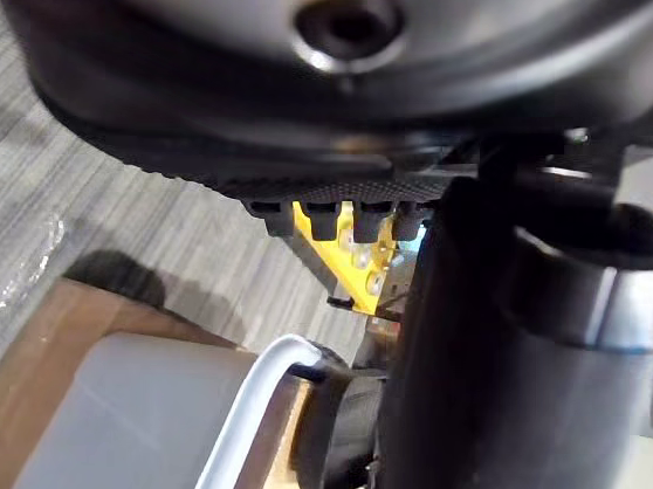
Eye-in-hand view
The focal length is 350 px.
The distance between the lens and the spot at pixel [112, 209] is 706 millimetres.
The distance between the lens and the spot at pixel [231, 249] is 979 millimetres.
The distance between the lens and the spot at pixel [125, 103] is 52 millimetres.
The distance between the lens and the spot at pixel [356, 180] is 67 millimetres.
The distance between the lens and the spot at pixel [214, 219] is 922 millimetres.
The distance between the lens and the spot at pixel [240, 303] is 1036 millimetres.
